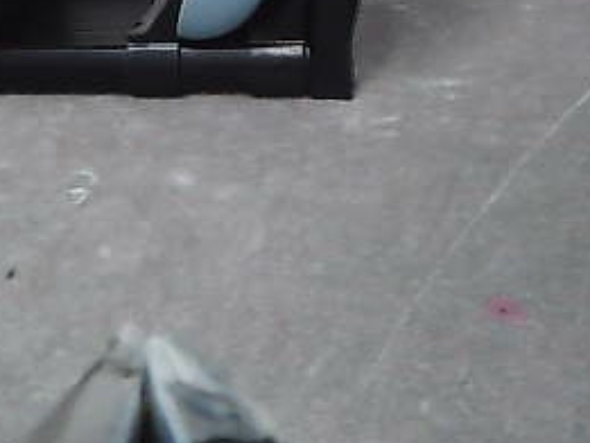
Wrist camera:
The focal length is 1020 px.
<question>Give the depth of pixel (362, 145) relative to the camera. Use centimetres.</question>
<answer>38.2cm</answer>
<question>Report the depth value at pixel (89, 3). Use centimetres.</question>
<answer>49.5cm</answer>
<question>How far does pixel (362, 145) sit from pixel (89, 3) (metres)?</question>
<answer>0.188m</answer>
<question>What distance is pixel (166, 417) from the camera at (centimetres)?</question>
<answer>10.6cm</answer>
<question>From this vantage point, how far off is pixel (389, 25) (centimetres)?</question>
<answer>45.4cm</answer>
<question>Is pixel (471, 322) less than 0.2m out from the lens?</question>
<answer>no</answer>
